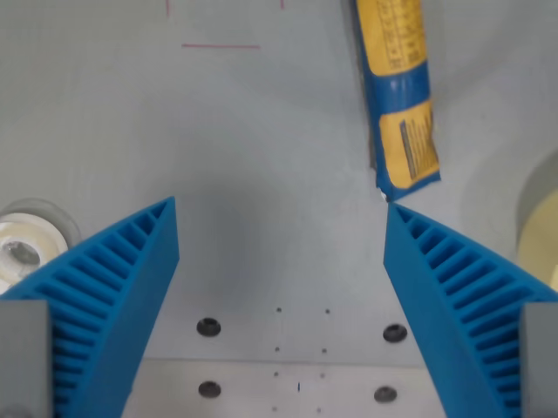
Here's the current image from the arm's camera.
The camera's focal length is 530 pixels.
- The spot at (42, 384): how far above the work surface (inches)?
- About 10.3 inches.
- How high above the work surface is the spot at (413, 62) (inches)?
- About 1.3 inches.
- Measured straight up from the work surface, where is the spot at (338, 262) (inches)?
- About 0.0 inches.
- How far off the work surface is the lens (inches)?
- About 12.8 inches.
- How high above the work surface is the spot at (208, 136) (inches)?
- About 0.0 inches.
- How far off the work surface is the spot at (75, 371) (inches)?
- About 9.9 inches.
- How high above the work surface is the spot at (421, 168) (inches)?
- About 1.0 inches.
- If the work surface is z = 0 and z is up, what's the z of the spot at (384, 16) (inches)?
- About 1.3 inches.
